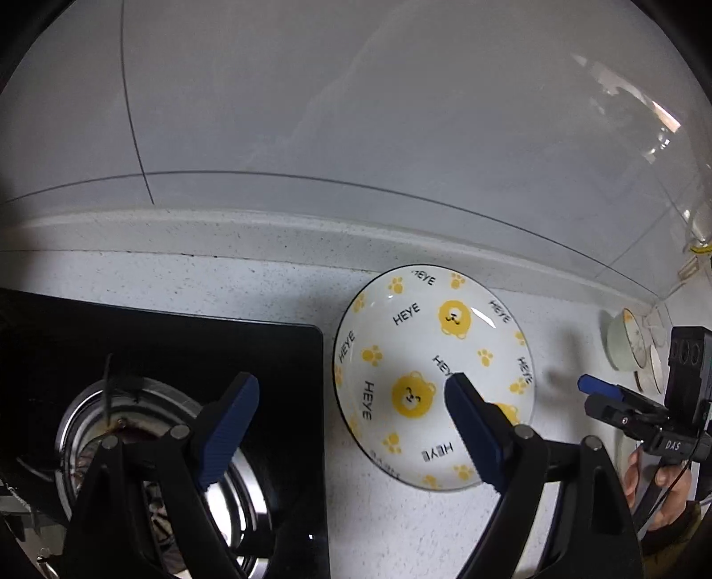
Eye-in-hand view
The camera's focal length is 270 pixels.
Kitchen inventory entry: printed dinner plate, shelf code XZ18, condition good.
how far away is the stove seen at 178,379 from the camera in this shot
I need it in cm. 16.2
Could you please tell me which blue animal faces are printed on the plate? The animal faces on the plate are actually yellow, not blue.
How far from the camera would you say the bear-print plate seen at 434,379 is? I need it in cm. 21.4
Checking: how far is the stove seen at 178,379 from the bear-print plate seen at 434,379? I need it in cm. 20.0
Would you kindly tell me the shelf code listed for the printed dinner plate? XZ18
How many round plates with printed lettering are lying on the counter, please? Just one.
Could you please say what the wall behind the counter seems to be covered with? Glossy tiles, probably ceramic.
